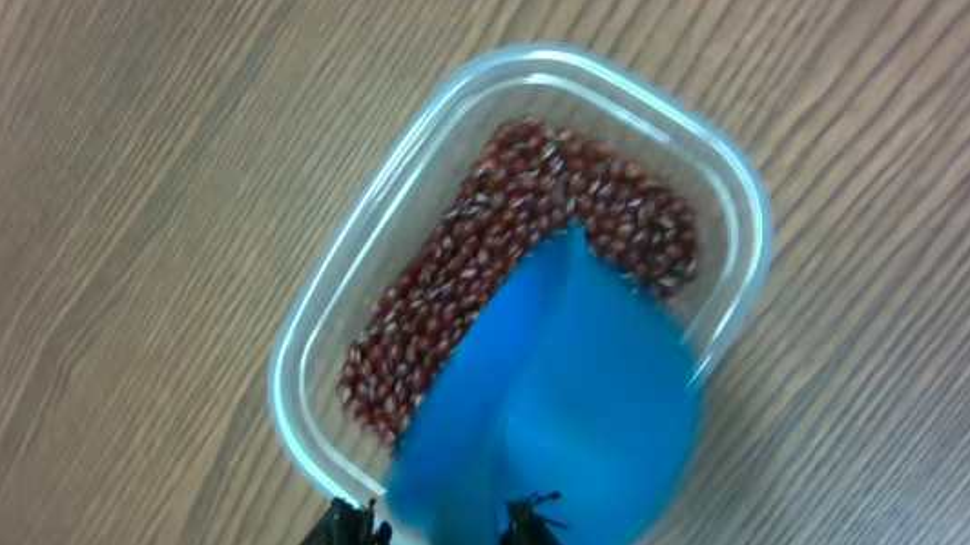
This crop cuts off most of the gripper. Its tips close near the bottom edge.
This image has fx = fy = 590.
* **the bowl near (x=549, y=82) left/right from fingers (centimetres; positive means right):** +3.2
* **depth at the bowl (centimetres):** 18.3
